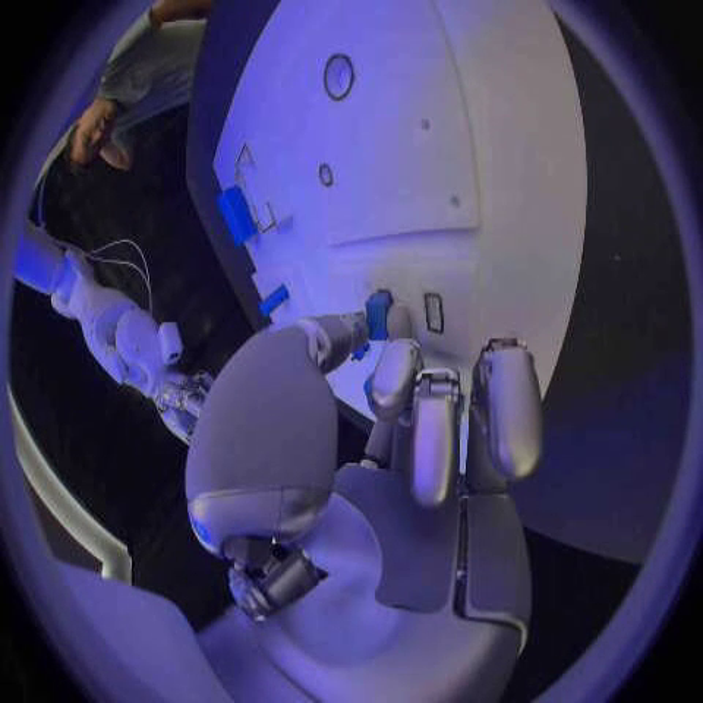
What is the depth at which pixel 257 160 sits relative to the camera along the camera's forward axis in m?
0.13

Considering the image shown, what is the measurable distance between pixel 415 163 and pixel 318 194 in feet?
0.25

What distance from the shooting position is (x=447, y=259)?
9.6 cm

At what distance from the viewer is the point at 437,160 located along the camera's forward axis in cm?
6.9

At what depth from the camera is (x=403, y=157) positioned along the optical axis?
7.7cm

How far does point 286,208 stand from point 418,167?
0.13 m

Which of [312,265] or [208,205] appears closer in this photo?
[312,265]

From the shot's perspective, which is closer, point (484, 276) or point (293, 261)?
point (484, 276)

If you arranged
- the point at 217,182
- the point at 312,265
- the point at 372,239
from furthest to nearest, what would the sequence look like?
the point at 217,182 > the point at 312,265 > the point at 372,239

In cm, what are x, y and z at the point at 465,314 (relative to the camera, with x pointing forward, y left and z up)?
(10.3, -6.3, 1.8)

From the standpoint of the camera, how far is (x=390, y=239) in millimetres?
115

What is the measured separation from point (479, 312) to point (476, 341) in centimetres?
1.6

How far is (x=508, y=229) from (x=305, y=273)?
0.18 meters

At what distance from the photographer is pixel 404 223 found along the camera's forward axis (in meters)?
0.10

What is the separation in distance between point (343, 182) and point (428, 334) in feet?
0.32

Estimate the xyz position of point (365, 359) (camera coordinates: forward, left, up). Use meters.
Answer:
(0.219, -0.012, -0.006)

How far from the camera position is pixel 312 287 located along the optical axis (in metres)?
0.20

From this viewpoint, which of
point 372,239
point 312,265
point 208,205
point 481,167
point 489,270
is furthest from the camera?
point 208,205

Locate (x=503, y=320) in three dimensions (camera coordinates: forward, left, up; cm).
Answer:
(9.2, -8.2, 1.4)

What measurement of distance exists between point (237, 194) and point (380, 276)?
0.20m

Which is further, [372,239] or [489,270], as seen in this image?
[372,239]

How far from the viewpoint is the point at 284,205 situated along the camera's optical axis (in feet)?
0.51

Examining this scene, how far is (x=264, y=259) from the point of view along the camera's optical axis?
25.1cm
